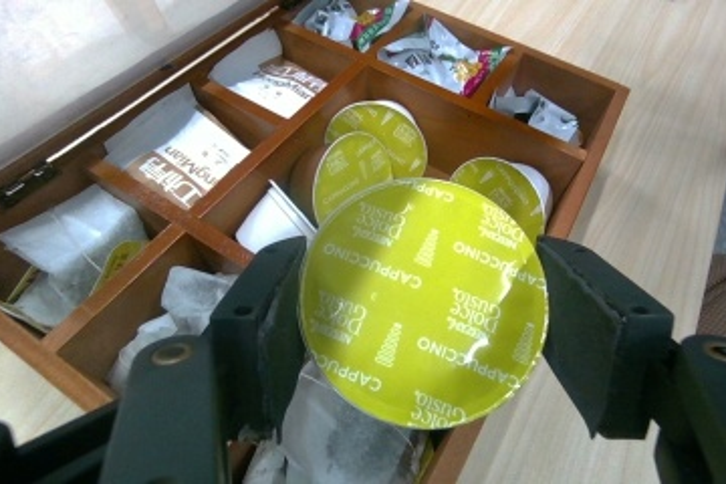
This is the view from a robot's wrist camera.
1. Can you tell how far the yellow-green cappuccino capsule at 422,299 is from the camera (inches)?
Estimated at 3.2 in.
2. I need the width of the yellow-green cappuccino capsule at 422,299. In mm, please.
Maybe 46 mm.
